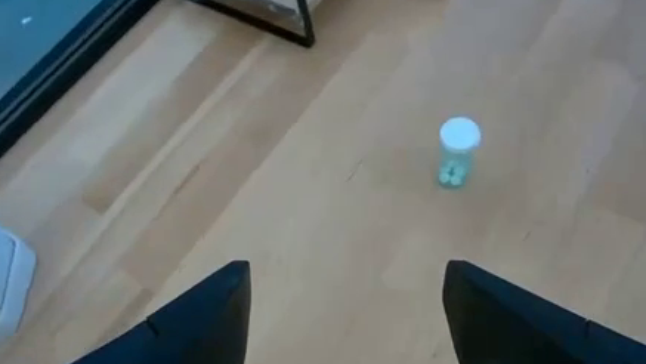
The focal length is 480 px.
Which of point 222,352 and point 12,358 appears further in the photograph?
point 12,358

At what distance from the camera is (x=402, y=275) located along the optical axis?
357 mm

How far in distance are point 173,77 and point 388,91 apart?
0.22 meters

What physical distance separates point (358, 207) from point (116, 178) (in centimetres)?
22.7

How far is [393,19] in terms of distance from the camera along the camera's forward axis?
0.48m

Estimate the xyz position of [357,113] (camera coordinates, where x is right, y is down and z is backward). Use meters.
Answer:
(0.030, -0.061, -0.434)

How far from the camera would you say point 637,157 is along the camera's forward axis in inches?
14.89

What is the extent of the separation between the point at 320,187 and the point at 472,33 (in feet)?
0.69

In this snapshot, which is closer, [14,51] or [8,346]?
[8,346]

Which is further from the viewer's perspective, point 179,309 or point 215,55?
point 215,55

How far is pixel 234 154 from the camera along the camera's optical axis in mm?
431

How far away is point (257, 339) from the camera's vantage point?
347mm

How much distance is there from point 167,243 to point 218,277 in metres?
0.32

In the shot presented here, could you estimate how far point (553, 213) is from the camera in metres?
0.36

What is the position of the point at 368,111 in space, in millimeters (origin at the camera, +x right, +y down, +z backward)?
(40, -62, -433)

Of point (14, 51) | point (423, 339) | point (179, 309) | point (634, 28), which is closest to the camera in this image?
point (179, 309)

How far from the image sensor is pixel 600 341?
6.9 centimetres

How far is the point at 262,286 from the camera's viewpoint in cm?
36.7

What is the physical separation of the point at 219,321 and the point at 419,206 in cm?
31.7

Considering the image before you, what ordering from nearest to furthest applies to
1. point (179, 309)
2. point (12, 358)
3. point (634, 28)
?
point (179, 309)
point (12, 358)
point (634, 28)

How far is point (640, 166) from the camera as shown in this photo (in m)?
0.37

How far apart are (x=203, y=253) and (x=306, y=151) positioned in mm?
125

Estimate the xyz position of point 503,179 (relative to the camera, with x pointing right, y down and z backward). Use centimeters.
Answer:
(14.1, -0.1, -38.4)
